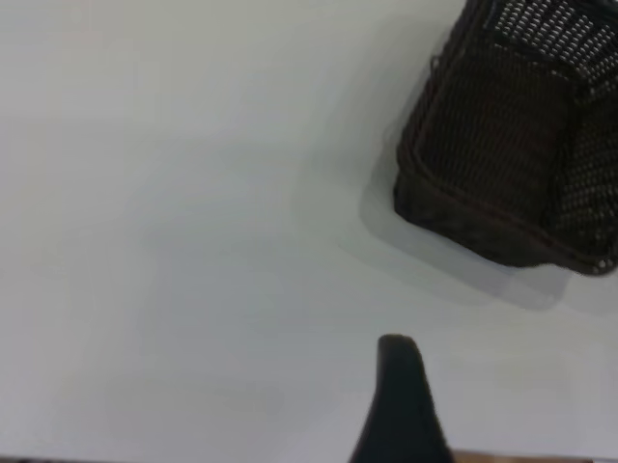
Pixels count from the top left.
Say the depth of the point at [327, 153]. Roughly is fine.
~573 mm.
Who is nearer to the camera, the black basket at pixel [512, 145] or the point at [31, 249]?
The point at [31, 249].
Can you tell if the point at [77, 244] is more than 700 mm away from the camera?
No.
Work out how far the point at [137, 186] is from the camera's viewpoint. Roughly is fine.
~528 mm.
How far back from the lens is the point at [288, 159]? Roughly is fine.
~563 mm.
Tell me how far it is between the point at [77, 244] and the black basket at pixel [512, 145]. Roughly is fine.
~406 mm.
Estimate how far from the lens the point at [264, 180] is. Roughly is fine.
~550 mm.
